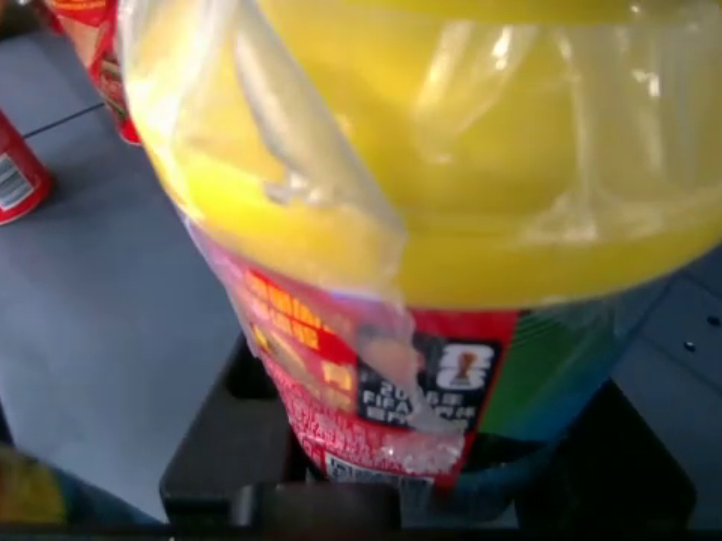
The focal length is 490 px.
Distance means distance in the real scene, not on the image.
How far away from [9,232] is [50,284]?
6.8 cm

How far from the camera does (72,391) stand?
0.254 metres

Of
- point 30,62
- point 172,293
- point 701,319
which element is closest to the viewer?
point 701,319

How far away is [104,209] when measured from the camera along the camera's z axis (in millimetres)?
338

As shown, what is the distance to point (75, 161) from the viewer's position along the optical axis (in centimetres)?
37.3

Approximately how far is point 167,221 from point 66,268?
2.64 inches

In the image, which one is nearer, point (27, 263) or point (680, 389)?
point (680, 389)

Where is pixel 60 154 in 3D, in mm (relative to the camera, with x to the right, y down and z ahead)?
(-234, -91, 381)

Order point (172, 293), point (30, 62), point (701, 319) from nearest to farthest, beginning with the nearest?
point (701, 319)
point (172, 293)
point (30, 62)

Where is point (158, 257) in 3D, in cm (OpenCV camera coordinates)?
(-12.7, -0.8, 30.9)

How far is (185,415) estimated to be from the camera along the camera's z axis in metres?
0.242

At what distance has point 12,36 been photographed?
524mm

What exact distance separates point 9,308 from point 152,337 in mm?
96

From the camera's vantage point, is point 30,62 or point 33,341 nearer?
point 33,341

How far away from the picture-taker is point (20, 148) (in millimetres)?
325

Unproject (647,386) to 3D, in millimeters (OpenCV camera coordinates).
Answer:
(139, 57, 241)

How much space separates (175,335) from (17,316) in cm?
10.0

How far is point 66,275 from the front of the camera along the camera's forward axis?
0.995ft

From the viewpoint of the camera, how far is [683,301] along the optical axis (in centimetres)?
22.8

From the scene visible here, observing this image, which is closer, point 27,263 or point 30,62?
point 27,263

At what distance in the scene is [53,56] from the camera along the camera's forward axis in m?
0.480

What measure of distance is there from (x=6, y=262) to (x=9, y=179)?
0.179ft

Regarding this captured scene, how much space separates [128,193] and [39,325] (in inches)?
4.36
